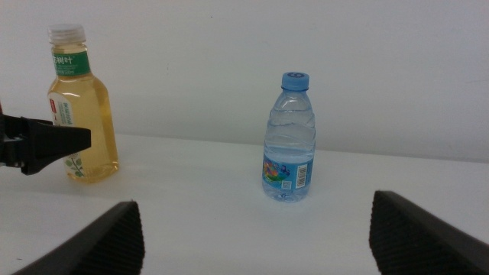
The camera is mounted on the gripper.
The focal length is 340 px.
(1) Which side of the fingers is the juice bottle on, and how far over?
Solution: Should be 0.215m left.
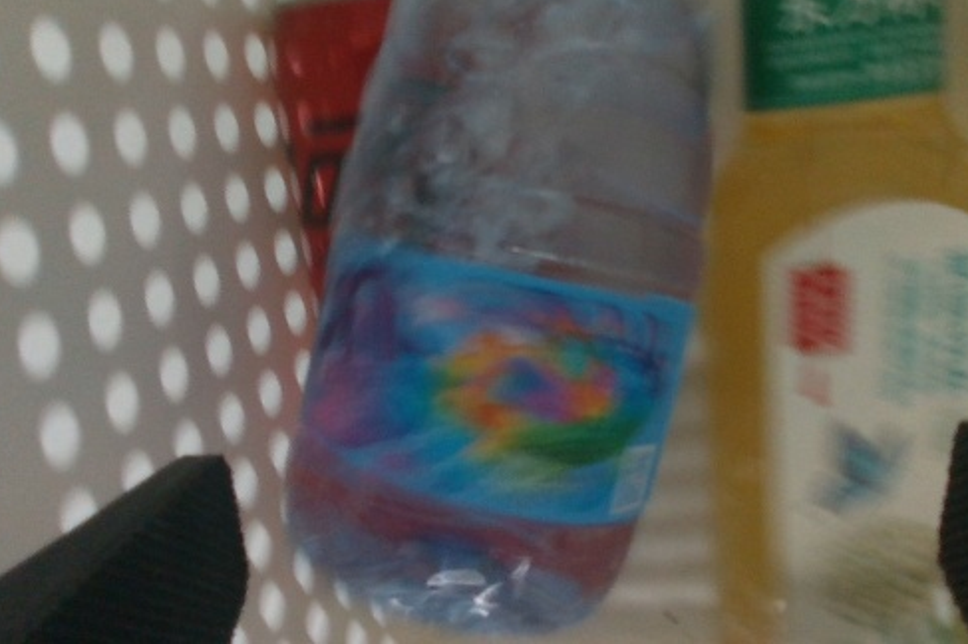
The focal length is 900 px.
(2) Which side of the fingers is the white perforated dustbin seen at 94,227 on, and how far over?
Solution: Should be 0.091m left.
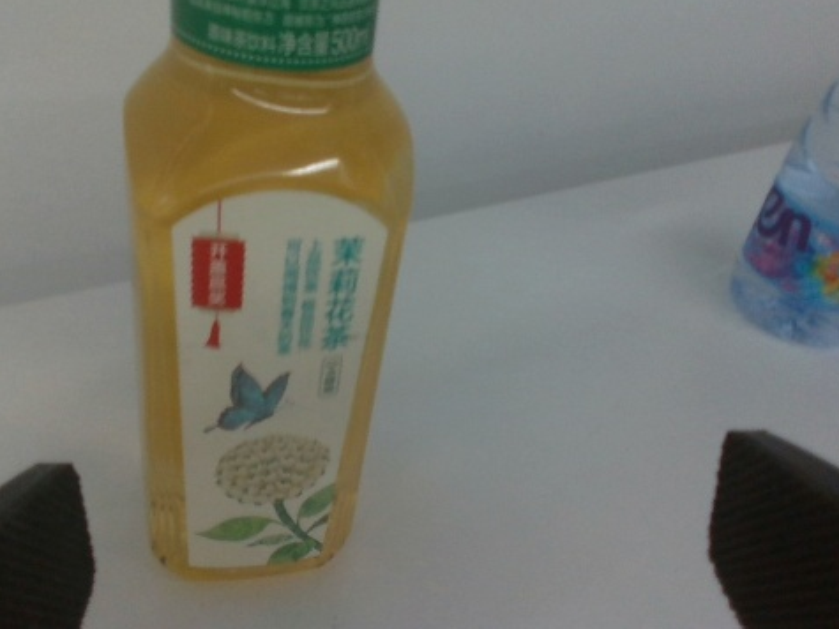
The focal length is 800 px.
(3) Which side of the fingers is the juice bottle on, and how far over?
Solution: Should be 0.025m left.
